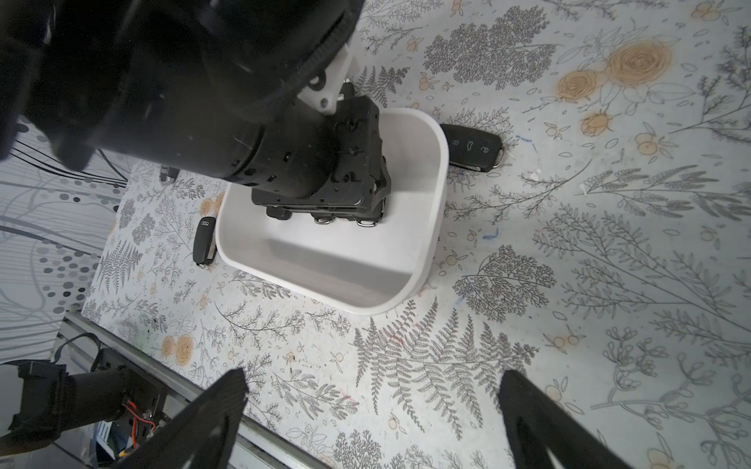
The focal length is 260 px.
[request] In the end effector frame, what up/down move lines me up with the storage box at pixel (441, 195), in cm? Format: JSON Positive means down.
[reply] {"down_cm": -2.6}
[request] How far must the jaws travel forward to reach the level of the storage box at pixel (441, 195), in cm? Format: JSON
[reply] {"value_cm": 12.1}
[request] Gripper needs to go left or right to reach the storage box at pixel (441, 195)? Format: JSON
[reply] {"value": "right"}
